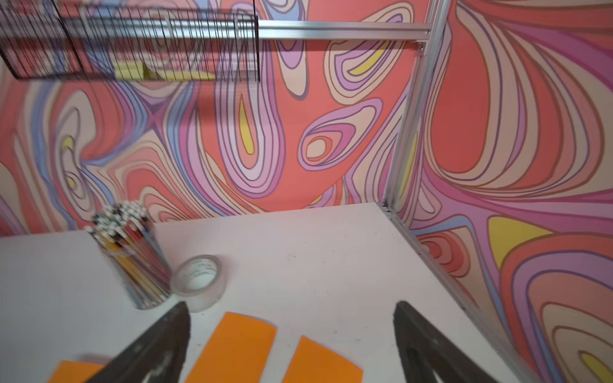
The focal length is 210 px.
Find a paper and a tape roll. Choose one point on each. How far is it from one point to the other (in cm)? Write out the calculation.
Paper: pixel (233, 358), depth ≈ 35.1 cm
Tape roll: pixel (199, 278), depth ≈ 46.7 cm
Gap in the image plane ≈ 13.4 cm
Depth gap = 46.7 - 35.1 = 11.6 cm
Straight-line distance = √(gap in the image plane² + depth gap²) = √(13.4² + 11.6²) = 17.7 cm
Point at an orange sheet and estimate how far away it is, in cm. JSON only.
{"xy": [75, 370], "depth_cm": 33.5}
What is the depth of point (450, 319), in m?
0.406
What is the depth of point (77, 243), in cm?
56.5
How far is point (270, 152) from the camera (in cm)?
62.7
